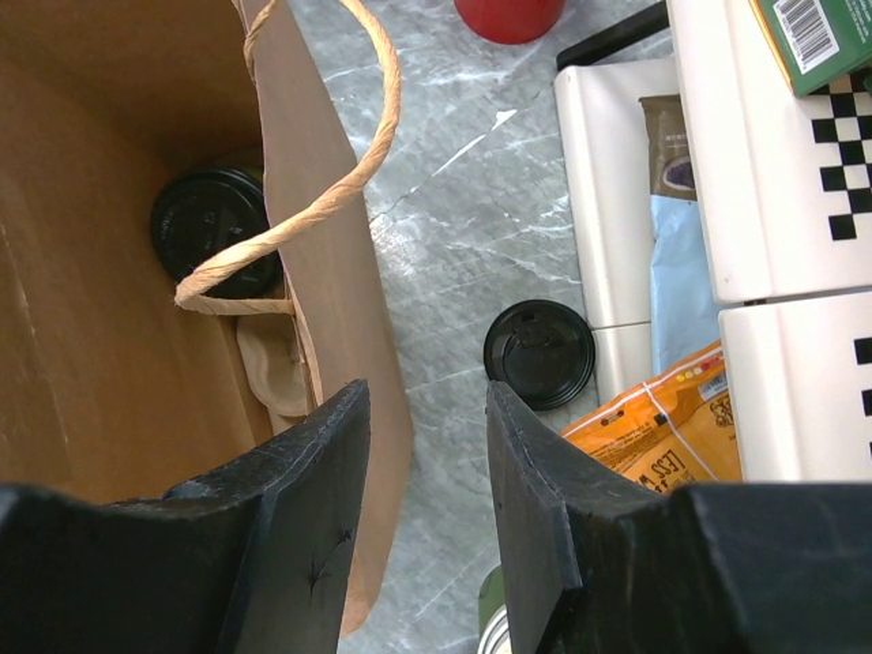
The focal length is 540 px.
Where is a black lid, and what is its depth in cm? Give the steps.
Pixel: (540, 348)
Endpoints: (496, 319), (586, 383)
Span in the image = √((586 − 496)² + (383 − 319)²) = 110 px
Real span ≈ 9.2 cm
Depth = focal length × real span / span in the image = 540 × 9.2 / 110 = 45.2 cm
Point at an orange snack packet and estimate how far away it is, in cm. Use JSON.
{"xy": [664, 435], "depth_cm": 41.5}
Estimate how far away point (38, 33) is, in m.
0.246
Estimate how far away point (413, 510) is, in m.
0.460
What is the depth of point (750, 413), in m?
0.255
